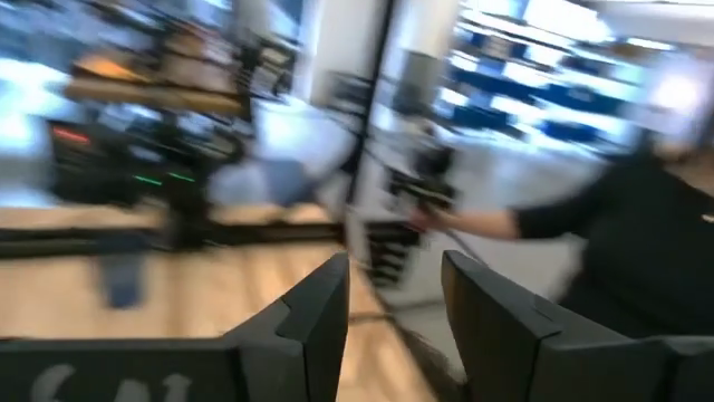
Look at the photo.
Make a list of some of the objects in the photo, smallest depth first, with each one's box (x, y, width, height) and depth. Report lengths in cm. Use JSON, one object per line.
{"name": "blue cup", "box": [99, 255, 45, 54], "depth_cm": 61.1}
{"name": "blue storage bin", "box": [511, 42, 17, 18], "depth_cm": 416.5}
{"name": "blue storage bin", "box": [534, 84, 92, 32], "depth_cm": 423.8}
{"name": "blue storage bin", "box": [450, 69, 89, 34], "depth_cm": 431.0}
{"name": "blue storage bin", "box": [541, 121, 58, 22], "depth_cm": 440.5}
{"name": "blue storage bin", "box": [451, 106, 59, 25], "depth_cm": 443.9}

